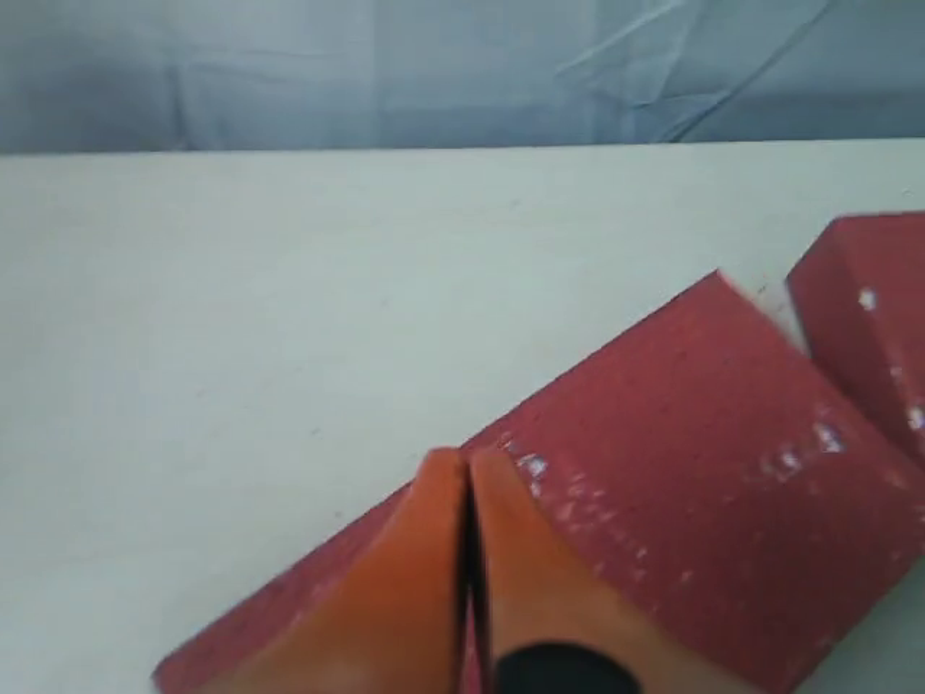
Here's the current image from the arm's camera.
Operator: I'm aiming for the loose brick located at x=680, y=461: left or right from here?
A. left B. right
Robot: B
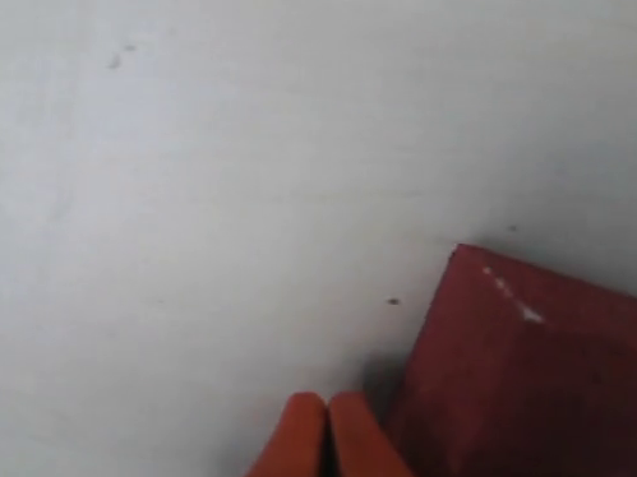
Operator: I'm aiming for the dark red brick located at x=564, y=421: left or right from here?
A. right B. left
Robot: A
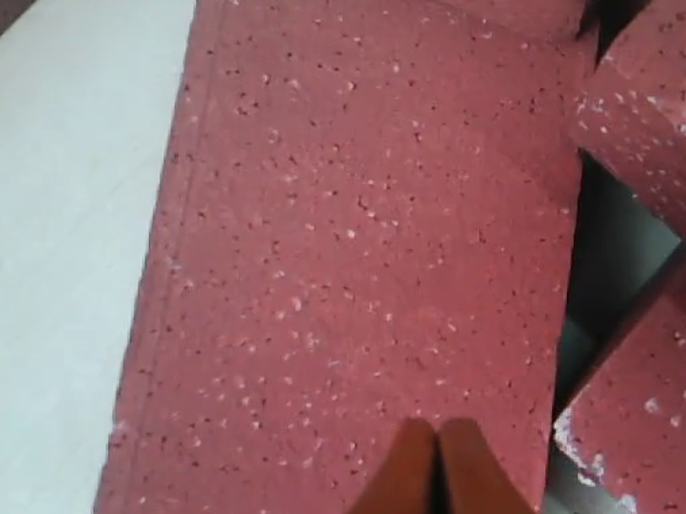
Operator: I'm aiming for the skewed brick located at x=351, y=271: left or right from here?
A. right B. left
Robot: B
